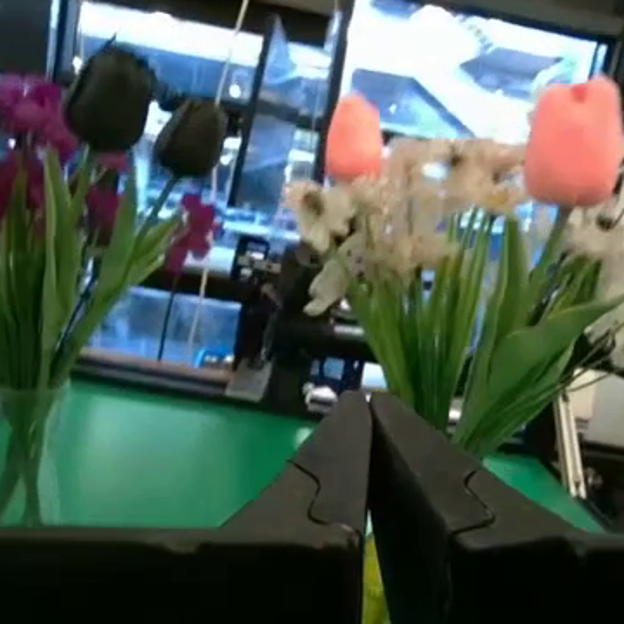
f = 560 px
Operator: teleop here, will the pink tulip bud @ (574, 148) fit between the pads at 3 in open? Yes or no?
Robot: Yes.
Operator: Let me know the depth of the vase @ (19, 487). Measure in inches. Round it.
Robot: Around 13 in.
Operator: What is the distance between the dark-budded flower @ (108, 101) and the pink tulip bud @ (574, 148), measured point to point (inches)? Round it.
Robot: Around 8 in.
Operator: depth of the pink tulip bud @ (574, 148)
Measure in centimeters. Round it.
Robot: Around 23 cm.
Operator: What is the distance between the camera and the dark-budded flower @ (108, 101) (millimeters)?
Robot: Around 246 mm.
